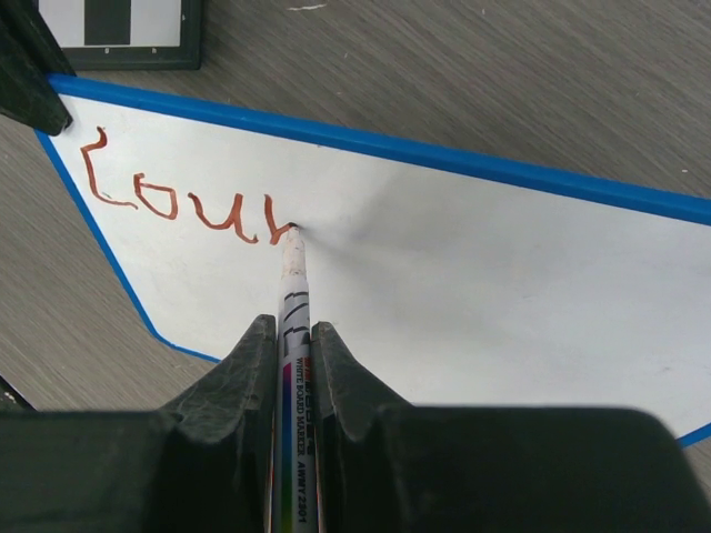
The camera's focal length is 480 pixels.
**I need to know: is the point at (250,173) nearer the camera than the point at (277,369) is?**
No

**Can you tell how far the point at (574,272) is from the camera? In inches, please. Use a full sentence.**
From the lens, the point at (574,272) is about 6.8 inches away.

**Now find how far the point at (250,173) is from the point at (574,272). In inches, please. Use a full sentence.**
In the real scene, the point at (574,272) and the point at (250,173) are separated by 4.7 inches, point to point.

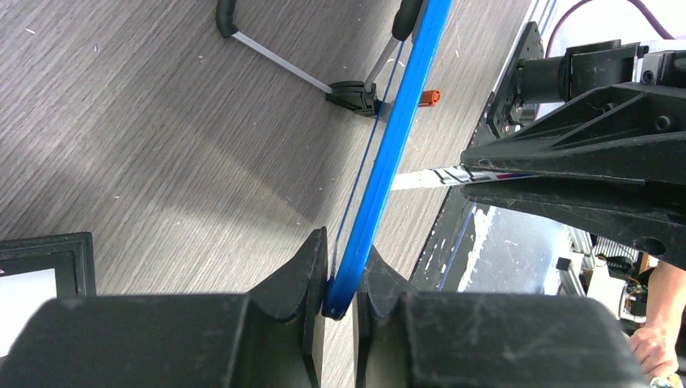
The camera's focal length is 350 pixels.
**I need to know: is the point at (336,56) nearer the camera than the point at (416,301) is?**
No

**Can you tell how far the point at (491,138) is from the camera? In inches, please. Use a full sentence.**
From the lens, the point at (491,138) is about 19.3 inches away.

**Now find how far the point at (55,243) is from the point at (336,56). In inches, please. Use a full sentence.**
In the real scene, the point at (336,56) and the point at (55,243) are separated by 8.9 inches, point to point.

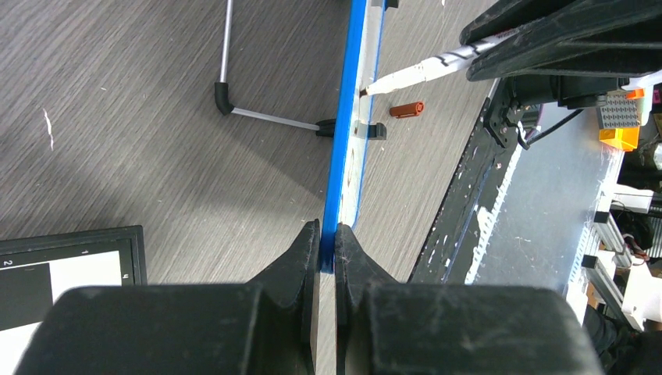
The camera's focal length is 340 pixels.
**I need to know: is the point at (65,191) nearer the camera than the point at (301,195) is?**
Yes

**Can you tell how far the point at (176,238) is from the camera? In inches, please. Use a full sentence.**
From the lens, the point at (176,238) is about 10.3 inches away.

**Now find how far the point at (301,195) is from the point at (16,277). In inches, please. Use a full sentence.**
In the real scene, the point at (16,277) and the point at (301,195) are separated by 8.2 inches, point to point.

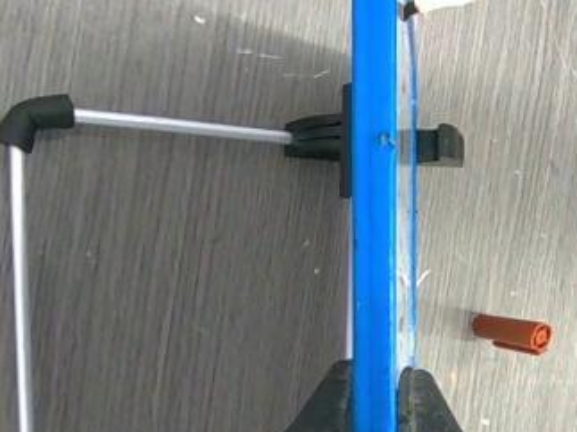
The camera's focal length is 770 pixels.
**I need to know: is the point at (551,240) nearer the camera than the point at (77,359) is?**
No

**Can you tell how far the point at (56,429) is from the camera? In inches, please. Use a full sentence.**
From the lens, the point at (56,429) is about 10.6 inches away.

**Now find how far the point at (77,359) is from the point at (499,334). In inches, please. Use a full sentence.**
In the real scene, the point at (499,334) and the point at (77,359) are separated by 6.8 inches, point to point.

